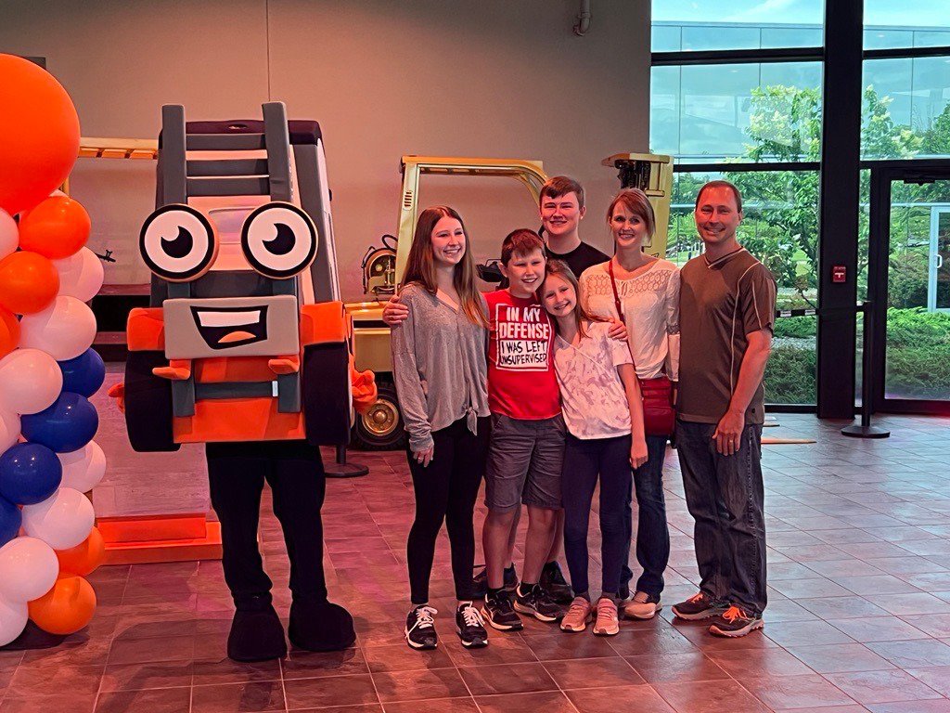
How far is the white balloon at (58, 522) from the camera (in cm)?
318.9
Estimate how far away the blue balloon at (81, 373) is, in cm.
334.4
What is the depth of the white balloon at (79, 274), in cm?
326.8
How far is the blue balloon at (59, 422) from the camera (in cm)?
318.4
